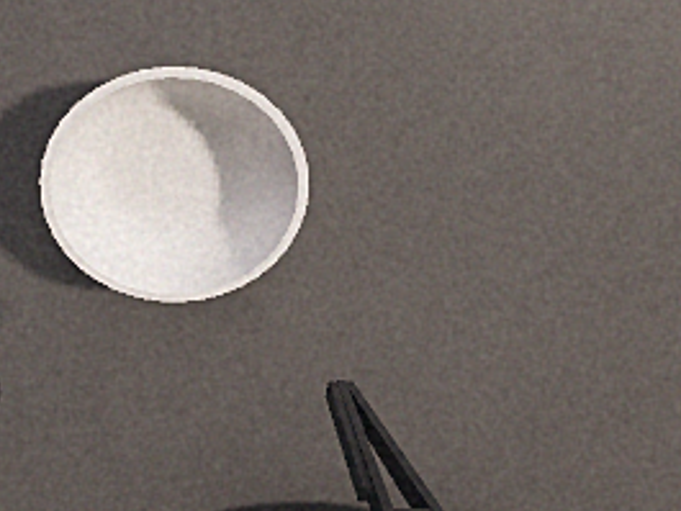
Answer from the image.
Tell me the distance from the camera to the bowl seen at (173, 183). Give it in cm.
18.1
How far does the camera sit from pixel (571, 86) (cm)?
20.2
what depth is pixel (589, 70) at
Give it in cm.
20.0
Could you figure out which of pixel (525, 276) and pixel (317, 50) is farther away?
pixel (525, 276)
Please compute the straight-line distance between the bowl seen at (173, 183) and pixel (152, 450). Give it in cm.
13.8
